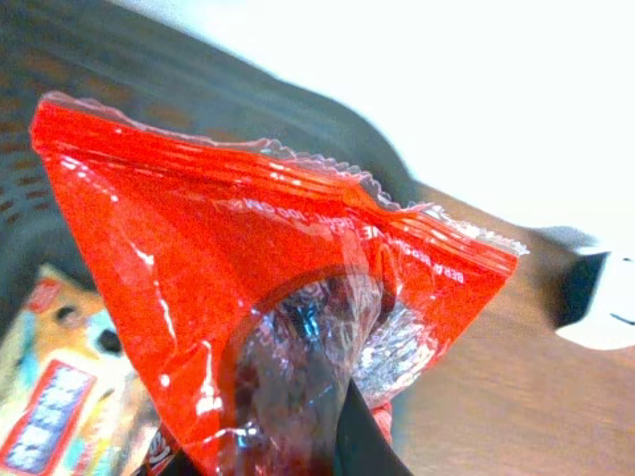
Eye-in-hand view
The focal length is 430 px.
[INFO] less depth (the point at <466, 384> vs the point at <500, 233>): point at <466, 384>
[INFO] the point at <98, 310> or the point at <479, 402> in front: point at <98, 310>
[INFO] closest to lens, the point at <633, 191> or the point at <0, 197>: point at <0, 197>
